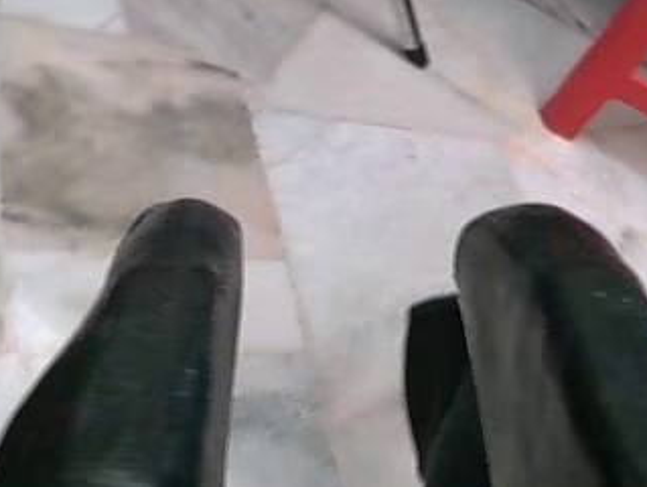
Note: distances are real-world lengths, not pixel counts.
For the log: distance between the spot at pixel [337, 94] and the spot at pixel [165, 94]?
About 22.0 cm, straight-line.
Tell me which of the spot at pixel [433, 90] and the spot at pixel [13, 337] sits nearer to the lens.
The spot at pixel [13, 337] is closer to the camera.
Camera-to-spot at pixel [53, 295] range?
I'd estimate 82.3 cm.
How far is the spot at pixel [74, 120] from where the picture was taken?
94.5 cm or so.
